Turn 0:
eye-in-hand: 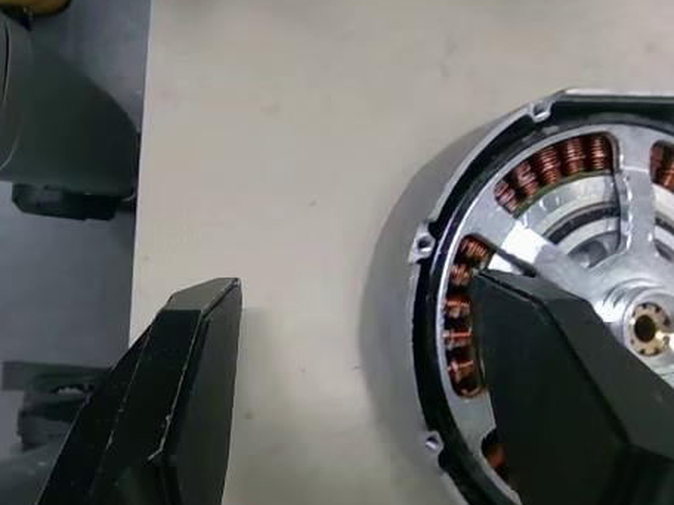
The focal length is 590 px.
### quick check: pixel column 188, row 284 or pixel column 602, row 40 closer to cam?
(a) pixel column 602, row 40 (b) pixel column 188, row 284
(b)

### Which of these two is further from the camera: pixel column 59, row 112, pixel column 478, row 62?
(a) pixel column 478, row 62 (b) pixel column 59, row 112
(b)

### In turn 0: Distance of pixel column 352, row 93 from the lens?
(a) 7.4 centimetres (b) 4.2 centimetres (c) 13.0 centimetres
(c)

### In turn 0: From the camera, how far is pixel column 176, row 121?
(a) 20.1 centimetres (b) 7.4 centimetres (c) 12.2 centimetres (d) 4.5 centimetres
(c)

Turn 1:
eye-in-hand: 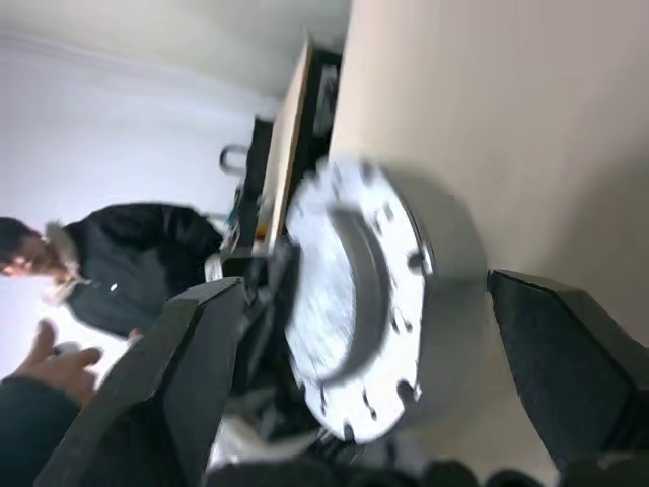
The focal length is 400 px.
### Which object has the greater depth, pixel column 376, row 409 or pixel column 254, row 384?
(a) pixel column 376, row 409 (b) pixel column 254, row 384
(b)

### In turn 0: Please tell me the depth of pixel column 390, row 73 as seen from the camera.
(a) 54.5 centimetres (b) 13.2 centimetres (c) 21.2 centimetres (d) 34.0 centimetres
(b)

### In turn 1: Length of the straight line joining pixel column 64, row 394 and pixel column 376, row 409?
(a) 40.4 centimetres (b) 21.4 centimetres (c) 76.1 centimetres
(a)

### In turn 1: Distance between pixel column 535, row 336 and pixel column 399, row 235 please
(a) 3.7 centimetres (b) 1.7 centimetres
(a)

